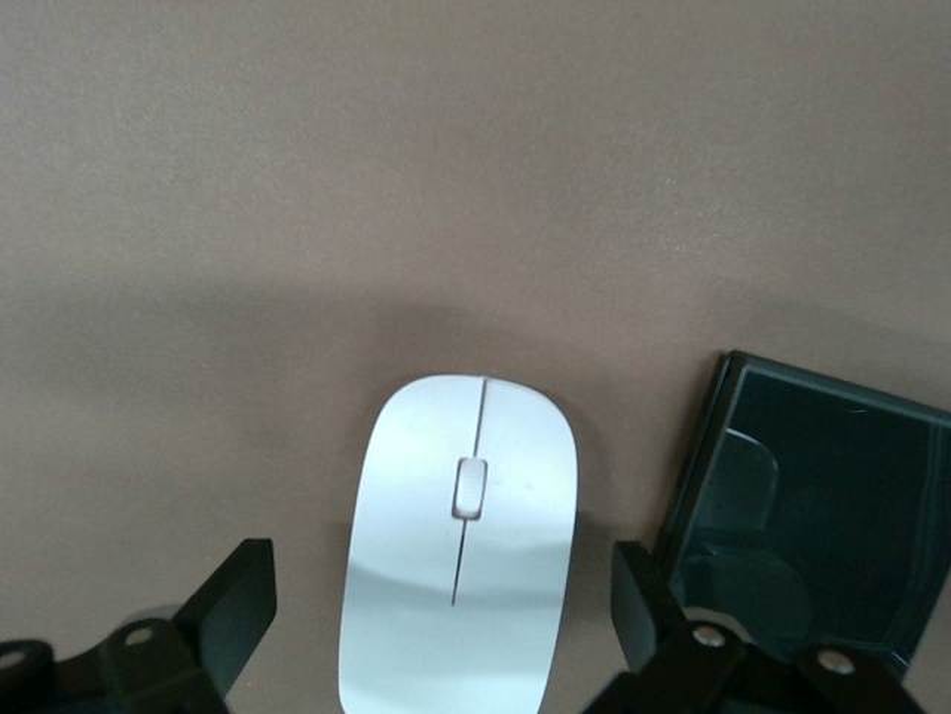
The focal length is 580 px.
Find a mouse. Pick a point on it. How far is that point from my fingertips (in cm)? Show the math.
Where the fingertips would meet: pixel (444, 581), depth ~ 16.4 cm
Mouse: pixel (467, 494), depth ~ 14.1 cm
Forward = object depth - fingertip depth = 14.1 - 16.4 = -2.3 cm
Right of the fingertips ~ 0.7 cm
Down from the fingertips ~ -3.0 cm
Total distance = sqrt(forward**2 + right**2 + down**2) = sqrt((-2.3)**2 + 0.7**2 + (-3.0)**2) = 3.8 cm
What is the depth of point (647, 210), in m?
0.155
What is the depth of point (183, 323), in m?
0.161
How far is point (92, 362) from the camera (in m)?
0.163
